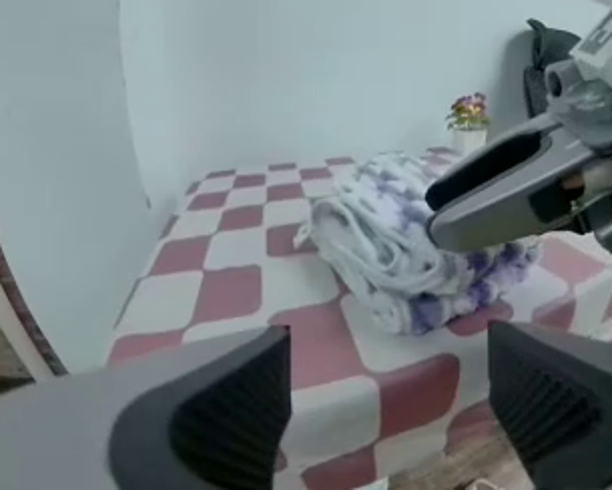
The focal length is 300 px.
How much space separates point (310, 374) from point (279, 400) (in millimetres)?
134

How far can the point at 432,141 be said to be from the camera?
30.78 inches

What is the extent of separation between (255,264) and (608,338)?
0.48 m

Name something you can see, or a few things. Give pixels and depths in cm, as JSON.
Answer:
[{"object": "towel", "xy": [384, 237], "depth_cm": 23.6}]

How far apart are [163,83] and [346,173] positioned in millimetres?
472

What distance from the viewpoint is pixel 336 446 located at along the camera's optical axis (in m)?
0.22

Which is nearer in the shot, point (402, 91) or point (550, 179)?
point (550, 179)

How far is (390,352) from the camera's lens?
0.22 metres

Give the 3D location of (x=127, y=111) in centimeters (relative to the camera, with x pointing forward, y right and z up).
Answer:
(50.5, -33.6, 22.1)

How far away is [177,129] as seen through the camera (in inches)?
27.15

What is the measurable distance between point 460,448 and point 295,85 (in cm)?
74.7

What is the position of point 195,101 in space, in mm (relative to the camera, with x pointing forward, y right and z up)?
(665, -272, 319)

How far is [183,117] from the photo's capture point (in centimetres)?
67.9

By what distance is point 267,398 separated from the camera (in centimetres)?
8.5

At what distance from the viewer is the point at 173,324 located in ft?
0.92

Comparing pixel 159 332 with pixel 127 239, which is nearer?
pixel 159 332

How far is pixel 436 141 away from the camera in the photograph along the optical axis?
783mm

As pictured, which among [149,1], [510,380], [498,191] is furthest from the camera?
[149,1]
